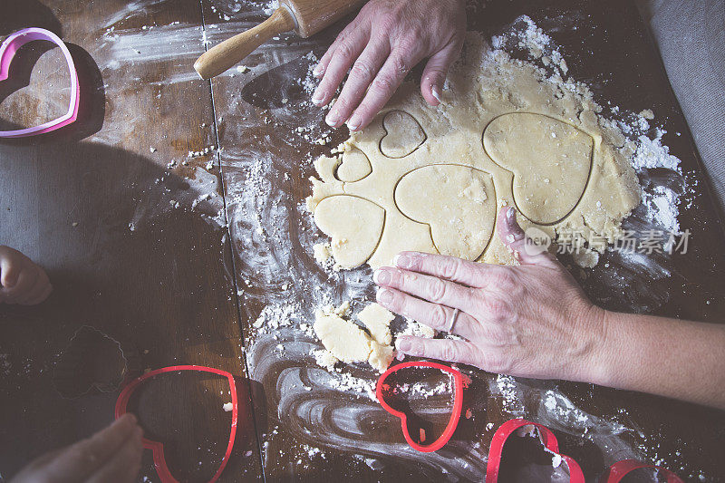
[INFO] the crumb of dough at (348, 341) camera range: 396 mm.
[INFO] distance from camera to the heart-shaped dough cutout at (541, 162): 433 mm.
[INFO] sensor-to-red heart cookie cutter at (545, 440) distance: 390 mm.
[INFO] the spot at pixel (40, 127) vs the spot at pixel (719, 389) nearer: The spot at pixel (719, 389).
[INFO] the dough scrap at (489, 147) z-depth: 435 mm.
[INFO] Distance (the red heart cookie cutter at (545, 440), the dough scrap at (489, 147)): 228 mm.
